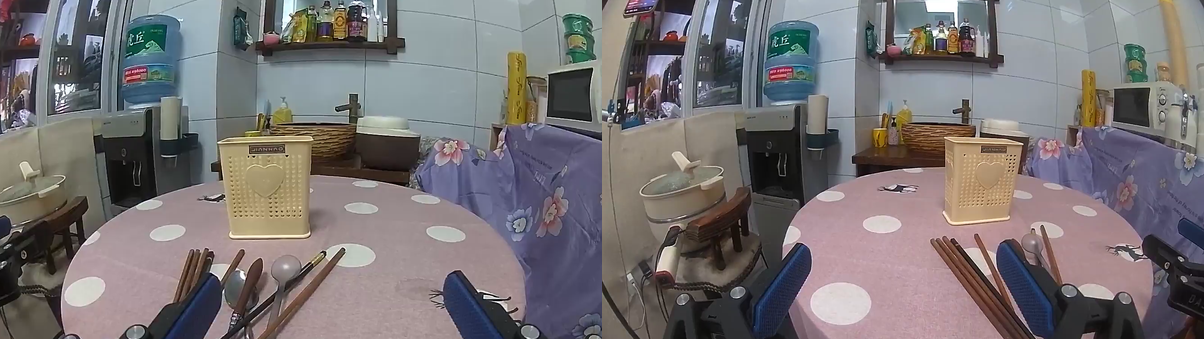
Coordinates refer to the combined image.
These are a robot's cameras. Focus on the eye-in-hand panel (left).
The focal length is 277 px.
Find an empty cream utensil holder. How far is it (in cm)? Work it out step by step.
Location: (268, 192)
Edges: (224, 187), (309, 187)
Apparent size = 309 - 224 = 85 px
Real size: about 13.0 cm
Depth = focal length * real size / apparent size = 277 * 13.0 / 85 = 42.4 cm
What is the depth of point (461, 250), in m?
0.39
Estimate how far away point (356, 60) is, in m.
1.29
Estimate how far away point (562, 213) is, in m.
0.58
